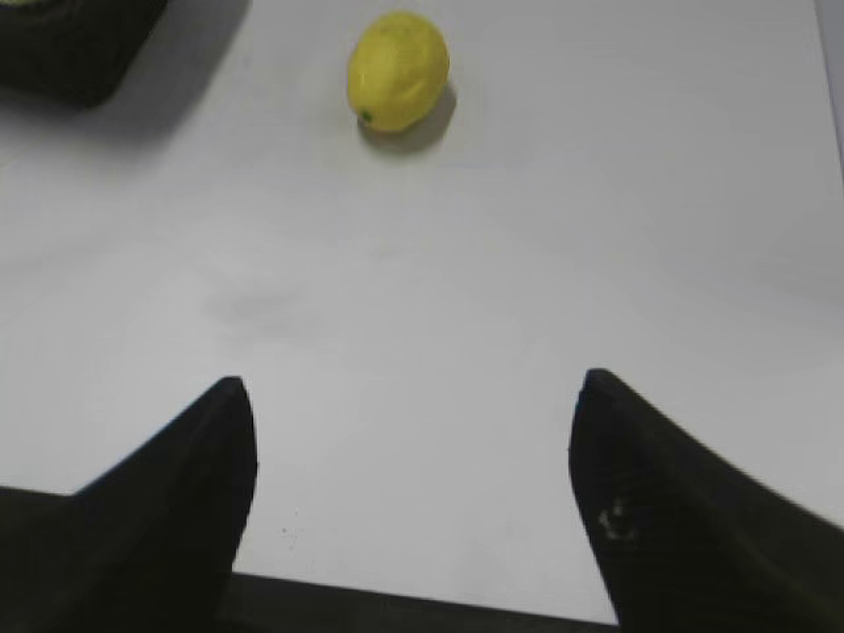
fingertips to the lemon @ (397, 67) along approach axis: 0.311 meters.
left or right from the jaws to the basket @ (67, 60): Left.
side offset from the jaws to the lemon @ (397, 67): 0.007 meters left.
forward reach from the gripper tips to the basket @ (67, 60): 0.305 meters.
the lemon @ (397, 67) vertical misalignment, end effector frame: 0.035 meters up.
